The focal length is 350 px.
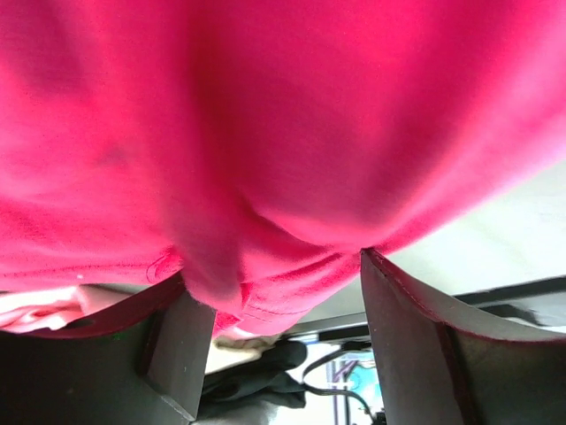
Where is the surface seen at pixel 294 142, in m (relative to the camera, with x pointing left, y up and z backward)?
(-0.002, 0.019, -0.091)

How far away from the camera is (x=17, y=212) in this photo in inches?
4.39

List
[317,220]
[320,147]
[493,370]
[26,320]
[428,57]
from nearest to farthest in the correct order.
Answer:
[493,370] → [428,57] → [320,147] → [317,220] → [26,320]

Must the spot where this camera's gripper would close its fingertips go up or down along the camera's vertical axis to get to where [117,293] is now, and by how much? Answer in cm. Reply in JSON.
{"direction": "down", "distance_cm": 3.0}

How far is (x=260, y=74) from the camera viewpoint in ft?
0.24

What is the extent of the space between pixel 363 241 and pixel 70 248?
110 mm

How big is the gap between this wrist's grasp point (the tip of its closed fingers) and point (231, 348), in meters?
0.14

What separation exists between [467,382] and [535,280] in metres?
0.19

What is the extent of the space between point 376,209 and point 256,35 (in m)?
0.07

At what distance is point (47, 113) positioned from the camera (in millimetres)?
80

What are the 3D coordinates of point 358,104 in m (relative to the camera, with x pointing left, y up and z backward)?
(-0.017, 0.026, -0.082)

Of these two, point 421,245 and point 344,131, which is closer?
point 344,131

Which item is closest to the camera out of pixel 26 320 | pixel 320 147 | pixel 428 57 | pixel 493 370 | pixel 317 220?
pixel 493 370

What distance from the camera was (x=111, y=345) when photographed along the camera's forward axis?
61 mm

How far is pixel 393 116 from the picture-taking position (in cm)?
8.5

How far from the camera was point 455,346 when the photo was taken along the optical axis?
2.46 inches

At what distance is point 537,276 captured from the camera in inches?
7.73

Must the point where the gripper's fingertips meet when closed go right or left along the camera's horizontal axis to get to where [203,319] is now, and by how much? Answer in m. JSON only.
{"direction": "left", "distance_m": 0.030}

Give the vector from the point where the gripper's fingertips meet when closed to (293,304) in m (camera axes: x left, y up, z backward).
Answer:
(-0.002, -0.025, -0.019)

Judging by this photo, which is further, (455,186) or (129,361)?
(455,186)

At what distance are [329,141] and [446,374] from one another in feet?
0.19

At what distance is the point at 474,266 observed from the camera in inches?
7.02

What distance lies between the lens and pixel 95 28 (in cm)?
6.3

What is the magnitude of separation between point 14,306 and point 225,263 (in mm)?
189

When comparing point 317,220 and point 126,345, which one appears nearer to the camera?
point 126,345

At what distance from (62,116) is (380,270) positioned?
100 mm

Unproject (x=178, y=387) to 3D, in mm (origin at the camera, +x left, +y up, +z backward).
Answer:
(30, -48, -94)
